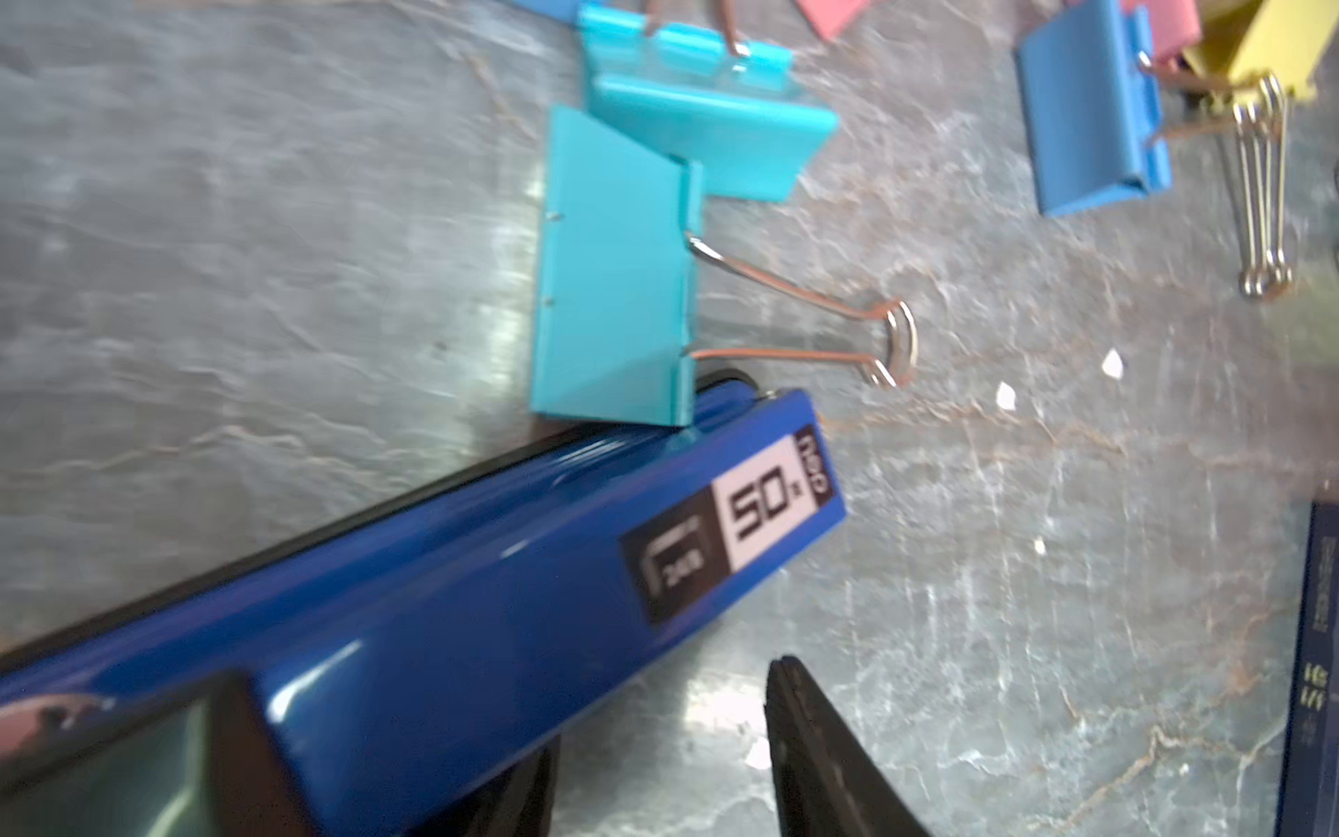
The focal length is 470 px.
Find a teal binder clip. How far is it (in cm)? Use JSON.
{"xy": [718, 109], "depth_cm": 9.5}
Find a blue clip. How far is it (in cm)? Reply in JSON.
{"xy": [1090, 97], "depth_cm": 13.1}
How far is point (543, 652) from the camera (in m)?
0.063
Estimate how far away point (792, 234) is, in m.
0.121
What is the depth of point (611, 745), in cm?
10.3
